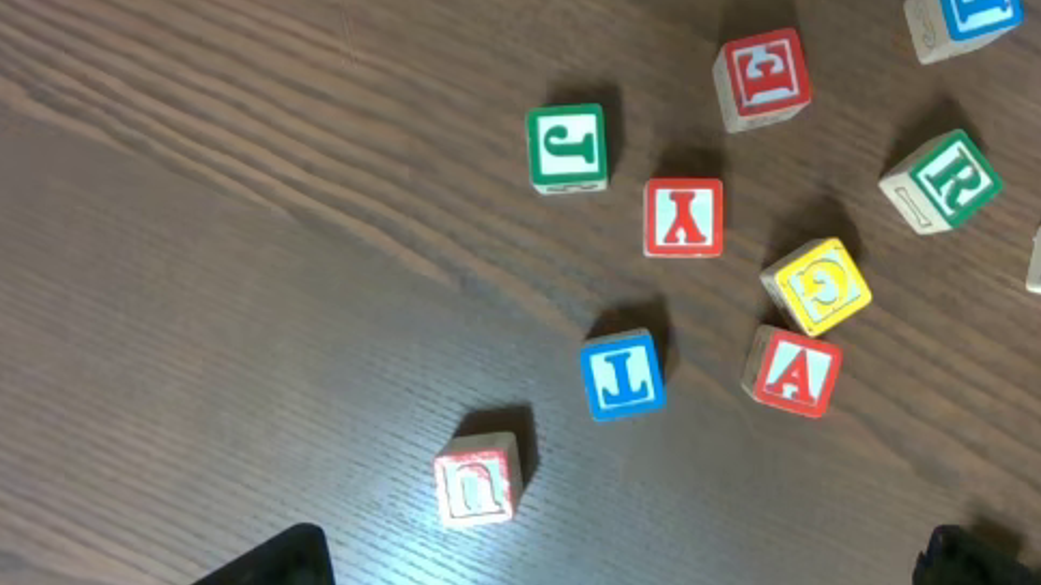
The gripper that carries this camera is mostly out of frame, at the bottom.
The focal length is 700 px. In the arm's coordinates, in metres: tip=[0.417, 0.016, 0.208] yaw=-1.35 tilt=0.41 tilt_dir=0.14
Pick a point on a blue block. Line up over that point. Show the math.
Blue block: at (622, 375)
Going straight down, the gripper lands at: (601, 382)
Offset right in the picture ≈ 0.008 m
Offset up in the picture ≈ 0.002 m
Picture right, in the arm's axes = (cos(yaw), sin(yaw)) = (cos(-1.35), sin(-1.35)) = (0.219, -0.976)
Picture up, in the arm's axes = (-sin(yaw), cos(yaw)) = (0.976, 0.219)
Move = offset right * picture right + offset up * picture up = 0.008 * (0.219, -0.976) + 0.002 * (0.976, 0.219) = (0.004, -0.007) m
Goal = tip + move = (0.417, 0.016) + (0.004, -0.007) = (0.421, 0.009) m
Distance to move = sqrt(0.004^2 + (-0.007)^2) = 0.008 m
Already lined up (within 0.02 m)? 0.008 < 0.02, so yes
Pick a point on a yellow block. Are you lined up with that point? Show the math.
Yellow block: at (822, 287)
Going straight down, the gripper lands at: (601, 382)
Offset right in the picture ≈ 0.087 m
Offset up in the picture ≈ 0.039 m
Picture right, in the arm's axes = (cos(yaw), sin(yaw)) = (cos(-1.35), sin(-1.35)) = (0.219, -0.976)
Picture up, in the arm's axes = (-sin(yaw), cos(yaw)) = (0.976, 0.219)
Move = offset right * picture right + offset up * picture up = 0.087 * (0.219, -0.976) + 0.039 * (0.976, 0.219) = (0.057, -0.076) m
Goal = tip + move = (0.417, 0.016) + (0.057, -0.076) = (0.474, -0.060) m
Distance to move = sqrt(0.057^2 + (-0.076)^2) = 0.095 m
Lined up (within 0.02 m)? 0.095 >= 0.02, so no
